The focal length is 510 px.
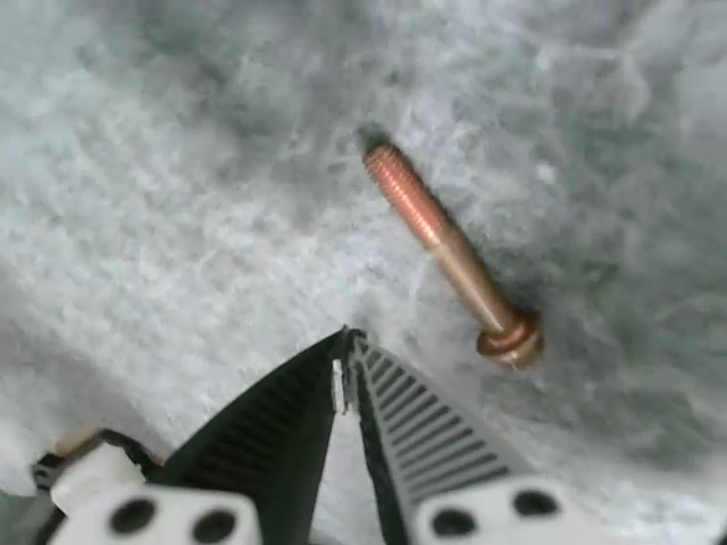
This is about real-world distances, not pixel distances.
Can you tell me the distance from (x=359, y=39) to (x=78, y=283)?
0.128 metres

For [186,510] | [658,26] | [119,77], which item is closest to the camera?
[186,510]

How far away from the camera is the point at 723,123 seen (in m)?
0.109

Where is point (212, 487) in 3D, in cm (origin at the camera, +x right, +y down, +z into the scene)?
(-2.4, 3.4, 8.1)

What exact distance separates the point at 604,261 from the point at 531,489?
78 millimetres

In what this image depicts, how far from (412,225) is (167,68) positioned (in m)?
0.072

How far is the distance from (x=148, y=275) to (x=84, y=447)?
0.127 meters

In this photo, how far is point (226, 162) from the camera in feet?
0.451

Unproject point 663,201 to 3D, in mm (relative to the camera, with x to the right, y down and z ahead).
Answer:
(71, -17, 121)

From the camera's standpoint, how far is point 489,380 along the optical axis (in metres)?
0.164

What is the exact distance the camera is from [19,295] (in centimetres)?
18.7

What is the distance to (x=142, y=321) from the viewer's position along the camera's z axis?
181mm

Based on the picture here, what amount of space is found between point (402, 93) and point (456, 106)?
0.013 meters

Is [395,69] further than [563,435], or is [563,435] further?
[563,435]

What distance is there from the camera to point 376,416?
0.100 m

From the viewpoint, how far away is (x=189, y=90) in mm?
128

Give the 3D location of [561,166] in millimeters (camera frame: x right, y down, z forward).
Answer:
(47, -25, 121)

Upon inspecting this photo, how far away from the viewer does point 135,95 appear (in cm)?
13.2

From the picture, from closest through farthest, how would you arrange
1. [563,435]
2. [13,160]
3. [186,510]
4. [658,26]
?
[186,510]
[658,26]
[13,160]
[563,435]

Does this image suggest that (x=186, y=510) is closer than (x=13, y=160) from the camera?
Yes

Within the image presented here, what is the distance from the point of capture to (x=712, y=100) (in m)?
0.107

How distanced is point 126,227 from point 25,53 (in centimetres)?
5.2

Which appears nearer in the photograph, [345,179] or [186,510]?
[186,510]
